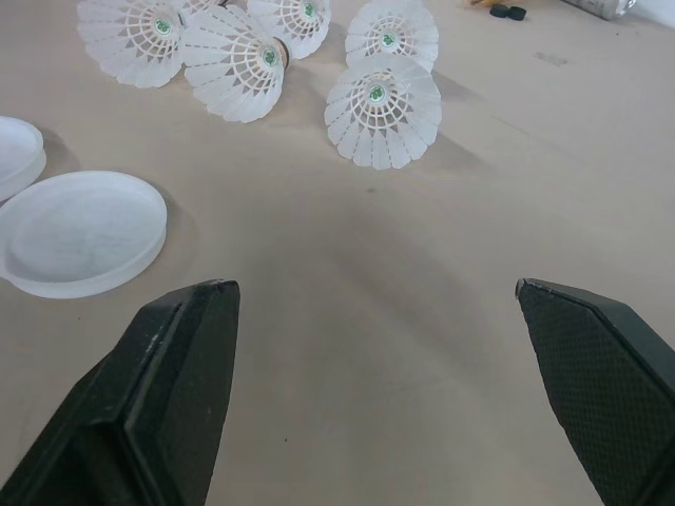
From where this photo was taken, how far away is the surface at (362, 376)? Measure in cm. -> About 13.2 centimetres.
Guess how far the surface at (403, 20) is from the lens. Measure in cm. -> About 27.7 centimetres.
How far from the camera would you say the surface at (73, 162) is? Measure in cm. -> About 19.8 centimetres.
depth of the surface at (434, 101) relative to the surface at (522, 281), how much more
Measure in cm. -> About 11.8 centimetres.
